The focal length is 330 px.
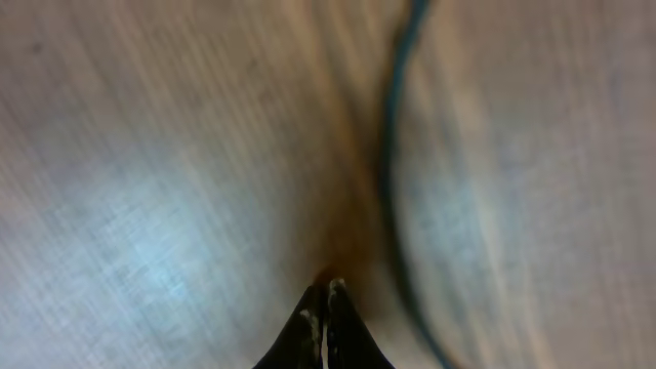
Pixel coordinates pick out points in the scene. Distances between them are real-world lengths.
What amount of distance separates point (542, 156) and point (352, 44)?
0.057 meters

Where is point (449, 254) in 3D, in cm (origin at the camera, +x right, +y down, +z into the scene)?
(3.4, 1.9, 9.3)

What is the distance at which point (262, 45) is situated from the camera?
3.05 inches

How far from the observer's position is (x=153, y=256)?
0.301ft

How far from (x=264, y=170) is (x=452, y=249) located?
0.183 ft

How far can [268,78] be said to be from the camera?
79 mm

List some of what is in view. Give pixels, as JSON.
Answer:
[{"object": "blurred cable", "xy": [387, 155]}]

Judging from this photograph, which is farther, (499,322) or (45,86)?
(499,322)

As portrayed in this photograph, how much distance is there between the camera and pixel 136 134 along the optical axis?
3.25 inches

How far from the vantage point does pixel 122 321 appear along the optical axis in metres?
0.097

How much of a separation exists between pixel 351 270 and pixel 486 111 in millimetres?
55

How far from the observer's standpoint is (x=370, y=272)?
0.094 meters

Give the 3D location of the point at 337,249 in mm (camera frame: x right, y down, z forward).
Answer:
(2, 18, 92)

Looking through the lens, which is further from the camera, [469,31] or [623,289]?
[623,289]

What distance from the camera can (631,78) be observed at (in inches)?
3.18

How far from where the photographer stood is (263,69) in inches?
3.10

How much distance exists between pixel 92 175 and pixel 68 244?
0.022 metres
